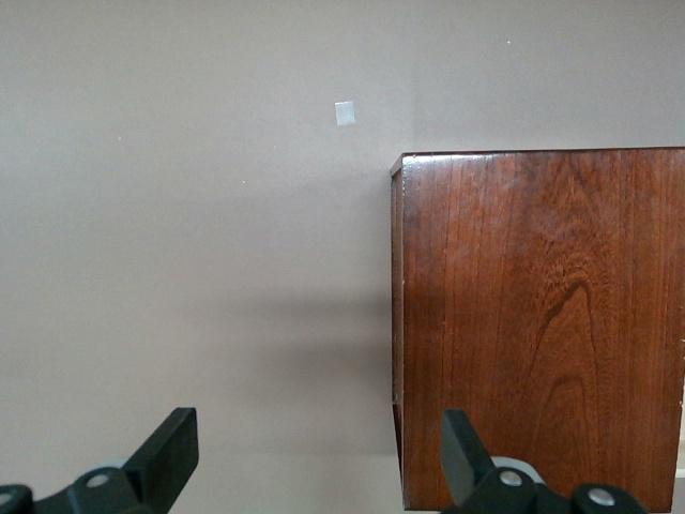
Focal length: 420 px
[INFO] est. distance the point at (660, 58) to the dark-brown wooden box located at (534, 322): 420 millimetres
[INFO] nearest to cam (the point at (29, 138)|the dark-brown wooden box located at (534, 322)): the dark-brown wooden box located at (534, 322)
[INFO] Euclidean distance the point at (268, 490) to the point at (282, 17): 688 millimetres
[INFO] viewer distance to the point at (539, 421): 385 millimetres
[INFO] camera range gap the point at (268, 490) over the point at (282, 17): 105 millimetres
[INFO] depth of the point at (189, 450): 145 millimetres
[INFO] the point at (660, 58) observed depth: 526 millimetres
